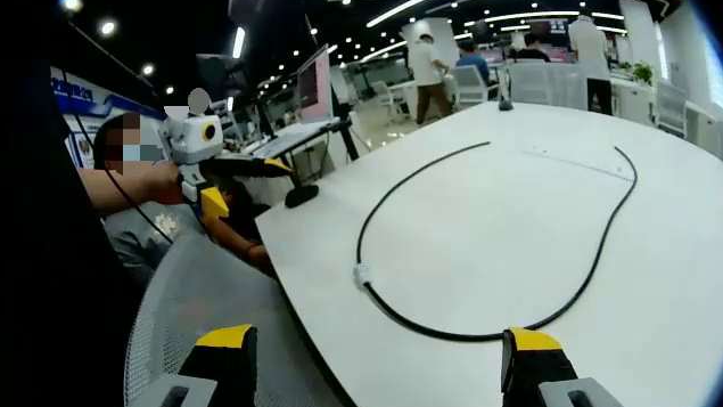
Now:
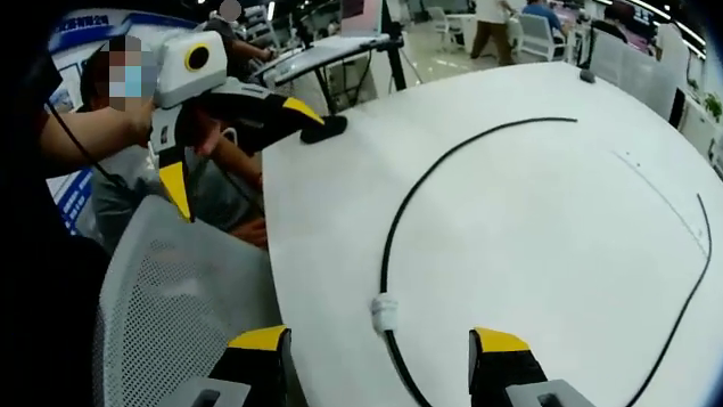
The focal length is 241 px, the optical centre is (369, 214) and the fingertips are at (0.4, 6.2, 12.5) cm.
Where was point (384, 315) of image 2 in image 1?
[361, 274]
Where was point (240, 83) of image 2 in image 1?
[231, 153]
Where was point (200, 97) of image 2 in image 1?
[208, 160]
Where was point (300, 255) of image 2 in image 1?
[300, 271]
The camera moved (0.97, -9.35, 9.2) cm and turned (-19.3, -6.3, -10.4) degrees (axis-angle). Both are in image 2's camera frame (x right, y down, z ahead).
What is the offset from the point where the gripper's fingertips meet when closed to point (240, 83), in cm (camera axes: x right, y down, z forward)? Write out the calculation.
Match in image 1: (231, 153)
Lens distortion: too large to triangulate
Depth by eye ≈ 20.3 cm
Right of the camera ≈ -13.8 cm
Down from the camera ≈ -13.9 cm
Offset = (right, down, depth) - fingertips = (-13.8, -13.9, 20.3) - (0.4, 6.2, 12.5) = (-14.2, -20.1, 7.8) cm
Would the fingertips close on that exact spot? no
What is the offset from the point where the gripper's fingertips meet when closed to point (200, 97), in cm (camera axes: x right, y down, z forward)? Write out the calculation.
Match in image 1: (208, 160)
Lens distortion: too large to triangulate
Depth by eye ≈ 17.7 cm
Right of the camera ≈ -17.0 cm
Down from the camera ≈ -11.7 cm
Offset = (right, down, depth) - fingertips = (-17.0, -11.7, 17.7) - (0.4, 6.2, 12.5) = (-17.4, -17.9, 5.2) cm
Would the fingertips close on that exact spot? no
